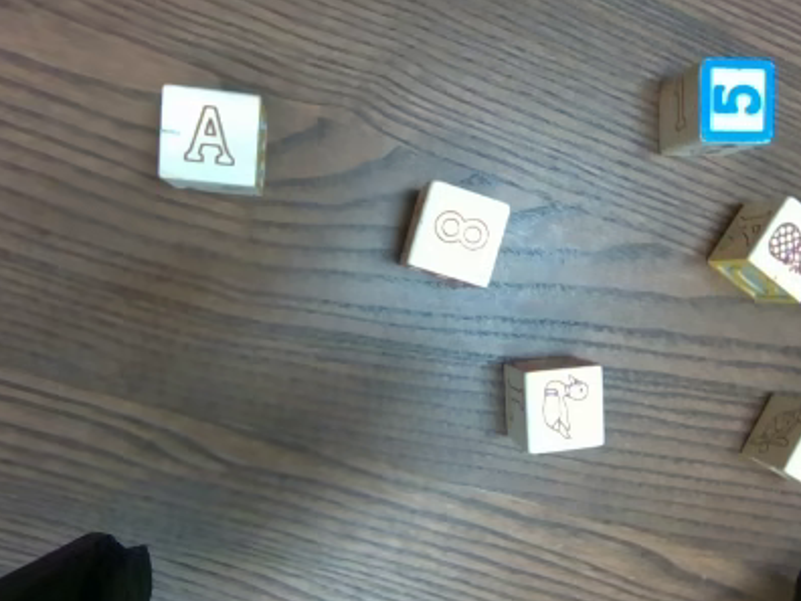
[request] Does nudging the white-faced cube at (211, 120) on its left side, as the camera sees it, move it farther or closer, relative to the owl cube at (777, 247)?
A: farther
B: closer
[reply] B
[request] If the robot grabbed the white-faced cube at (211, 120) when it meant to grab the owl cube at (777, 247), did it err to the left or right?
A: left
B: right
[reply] A
